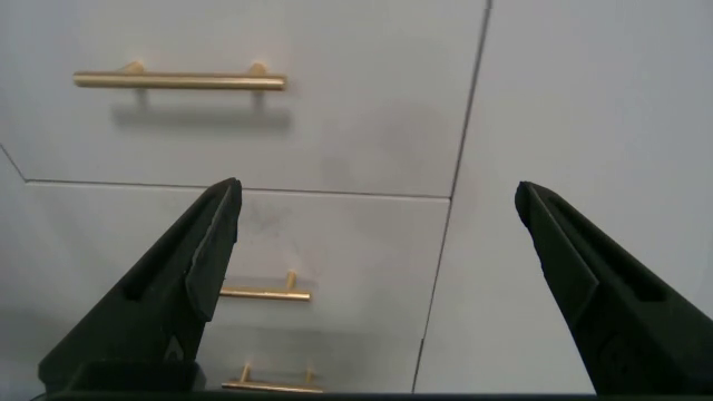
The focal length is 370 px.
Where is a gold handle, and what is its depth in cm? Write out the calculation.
Location: (132, 78)
Edge pixels: (74, 74), (285, 77)
Apparent span = √((285 - 74)² + (77 - 74)²) = 211 px
Physical span ≈ 14.4 cm
Depth = focal length × physical span / apparent span = 370 × 14.4 / 211 = 25.3 cm
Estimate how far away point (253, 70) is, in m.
0.265
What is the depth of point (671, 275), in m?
0.417
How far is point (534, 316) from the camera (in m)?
0.475
